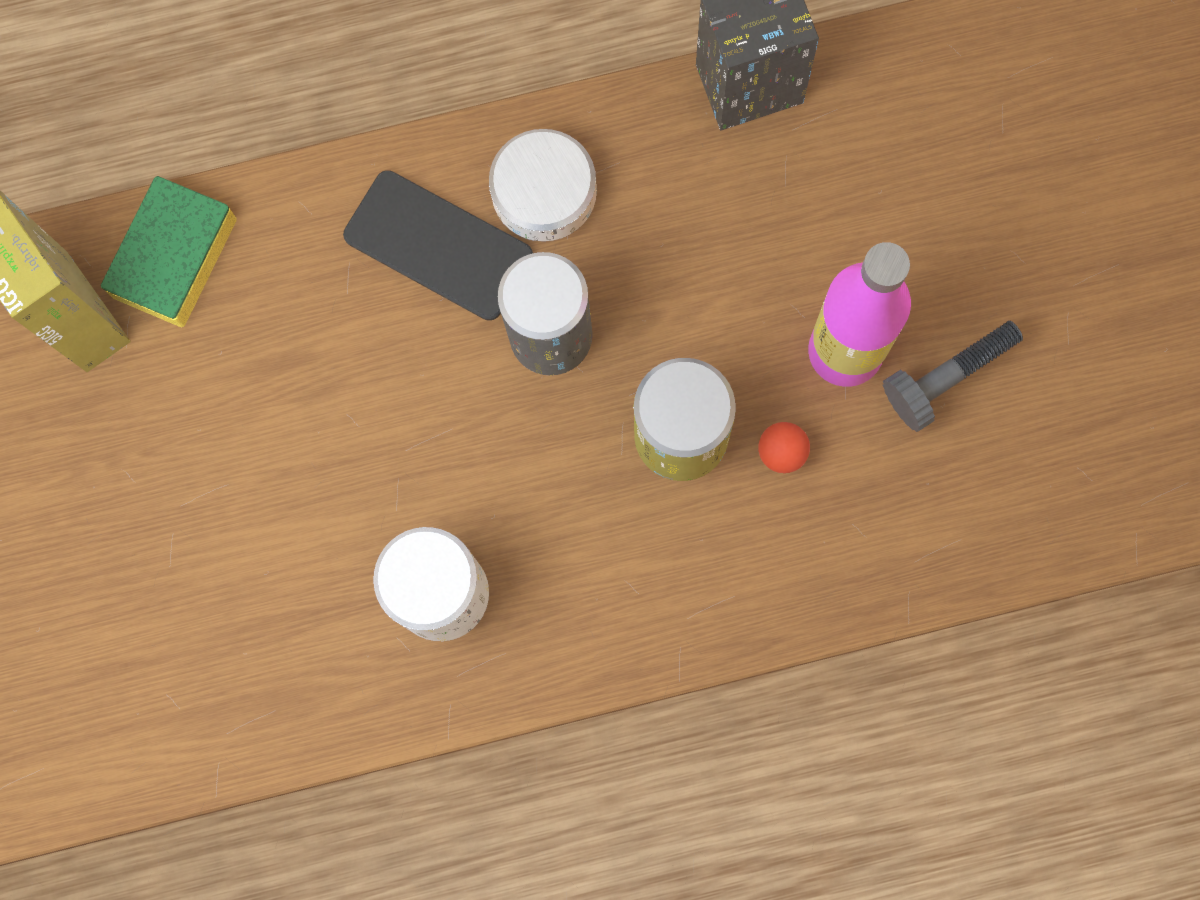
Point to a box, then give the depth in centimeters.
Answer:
[754,57], 127.4 centimeters

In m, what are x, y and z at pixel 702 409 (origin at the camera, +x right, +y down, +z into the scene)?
(0.074, -0.029, 1.242)

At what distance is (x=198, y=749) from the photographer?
131.4 cm

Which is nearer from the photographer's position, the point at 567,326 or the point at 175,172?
the point at 567,326

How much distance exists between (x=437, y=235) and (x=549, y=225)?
0.095 m

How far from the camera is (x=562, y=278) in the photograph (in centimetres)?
125.1

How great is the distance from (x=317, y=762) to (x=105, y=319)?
1.232 ft

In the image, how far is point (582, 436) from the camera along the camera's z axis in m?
1.353

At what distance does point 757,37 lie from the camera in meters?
1.277

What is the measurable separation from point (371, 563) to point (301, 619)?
69 millimetres

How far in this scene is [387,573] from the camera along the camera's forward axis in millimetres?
1225

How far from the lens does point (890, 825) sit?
6.669 ft

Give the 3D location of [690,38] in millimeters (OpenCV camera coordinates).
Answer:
(117, -534, 2226)

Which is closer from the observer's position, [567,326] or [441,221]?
[567,326]

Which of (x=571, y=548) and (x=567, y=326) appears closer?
(x=567, y=326)

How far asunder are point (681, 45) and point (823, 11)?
190mm

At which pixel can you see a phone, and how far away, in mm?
(434,243), 1377 mm

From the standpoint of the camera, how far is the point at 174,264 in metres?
1.354

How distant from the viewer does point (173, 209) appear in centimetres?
136.2
